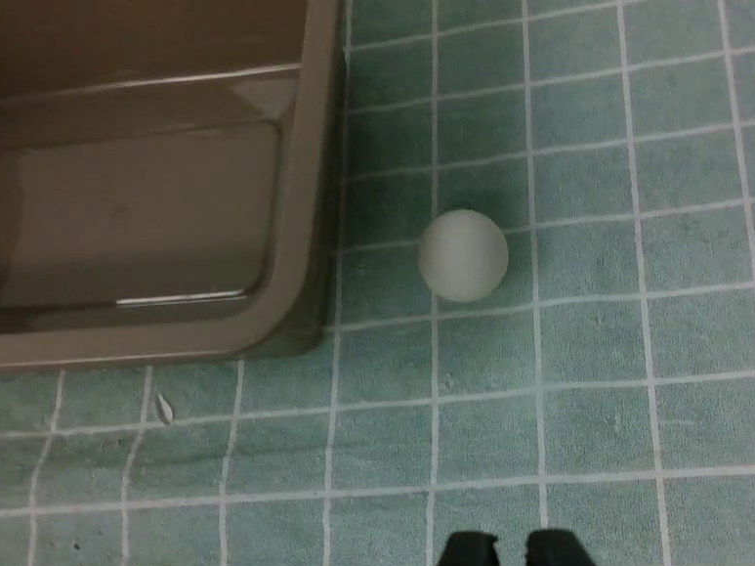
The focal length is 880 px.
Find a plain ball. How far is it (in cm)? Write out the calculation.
Pixel: (463, 255)
Edges: (463, 209), (463, 303)
Apparent size = 303 - 209 = 94 px
Physical size: about 4.1 cm
Distance = focal length * physical size / apparent size = 880 * 4.1 / 94 = 38.4 cm
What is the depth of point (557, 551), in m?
0.11
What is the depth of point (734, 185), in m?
0.40
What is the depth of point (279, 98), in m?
0.47
